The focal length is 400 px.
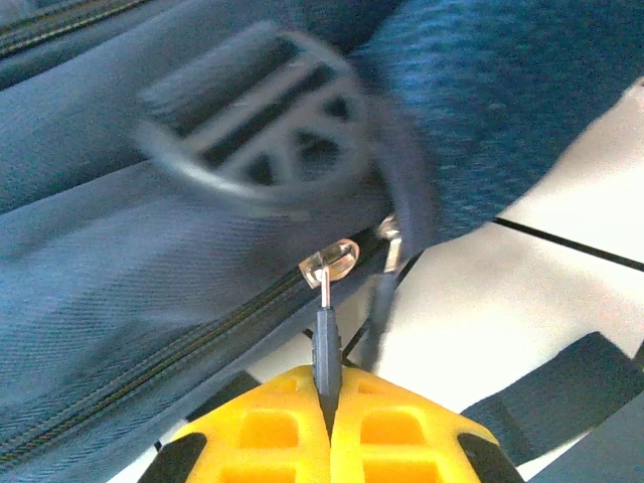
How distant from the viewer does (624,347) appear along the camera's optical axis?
0.472 ft

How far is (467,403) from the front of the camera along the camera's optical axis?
15.8cm

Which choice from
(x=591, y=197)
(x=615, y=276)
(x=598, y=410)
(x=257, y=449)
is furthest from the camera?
(x=591, y=197)

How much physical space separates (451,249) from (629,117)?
107 mm

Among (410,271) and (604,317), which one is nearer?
(604,317)

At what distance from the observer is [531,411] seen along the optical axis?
0.474 feet

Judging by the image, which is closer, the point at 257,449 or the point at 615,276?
the point at 257,449

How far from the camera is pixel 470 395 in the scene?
0.16 m

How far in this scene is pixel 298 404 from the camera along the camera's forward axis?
0.239ft

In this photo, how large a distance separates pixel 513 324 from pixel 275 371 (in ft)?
0.39

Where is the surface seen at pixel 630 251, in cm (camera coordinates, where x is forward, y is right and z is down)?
(16.0, 12.6, 0.2)

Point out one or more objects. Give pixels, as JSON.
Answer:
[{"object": "metal slider", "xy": [330, 262]}]

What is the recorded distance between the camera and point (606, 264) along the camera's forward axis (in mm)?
162

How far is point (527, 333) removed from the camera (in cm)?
16.2

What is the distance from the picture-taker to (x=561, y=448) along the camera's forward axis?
13.4 centimetres

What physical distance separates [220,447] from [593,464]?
0.12 m

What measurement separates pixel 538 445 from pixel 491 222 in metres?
0.10

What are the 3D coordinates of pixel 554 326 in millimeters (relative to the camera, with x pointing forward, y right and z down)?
(158, 94, 32)
